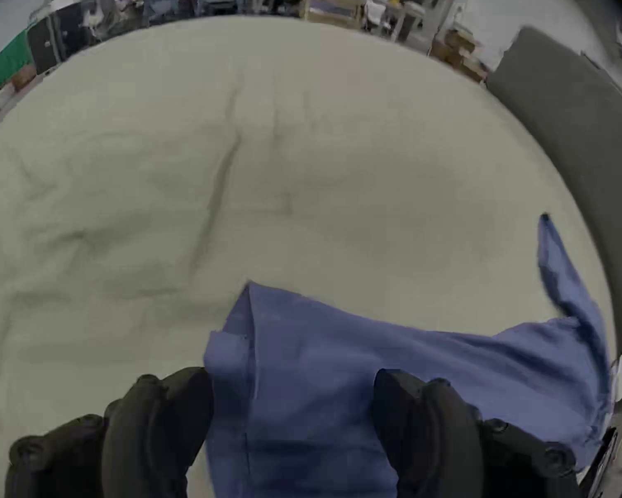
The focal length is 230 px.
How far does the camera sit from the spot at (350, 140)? Approx. 239 millimeters.
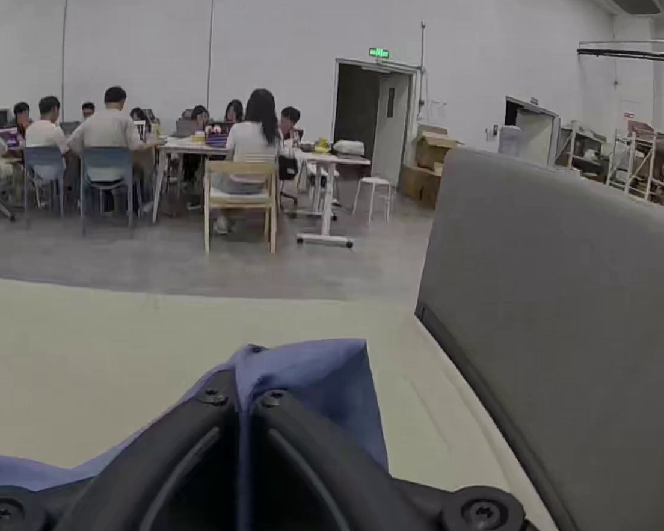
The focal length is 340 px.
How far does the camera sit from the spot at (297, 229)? Approx. 3308 millimeters.
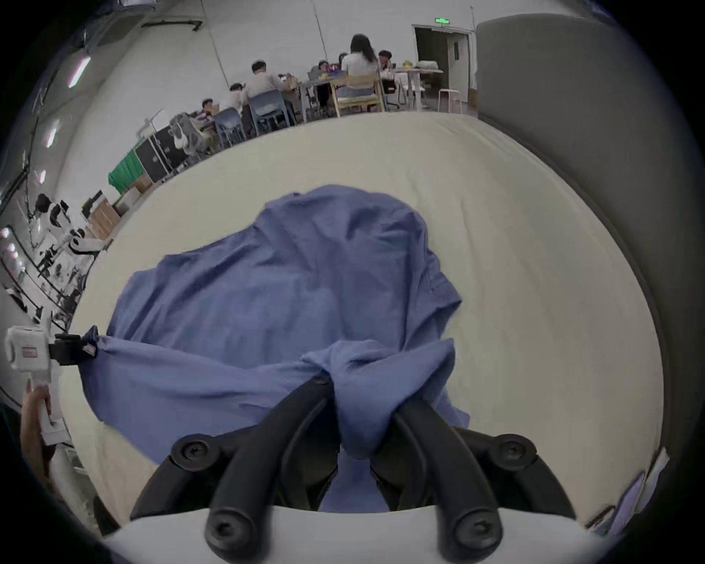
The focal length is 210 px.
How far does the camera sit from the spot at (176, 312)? Approx. 236 millimeters.
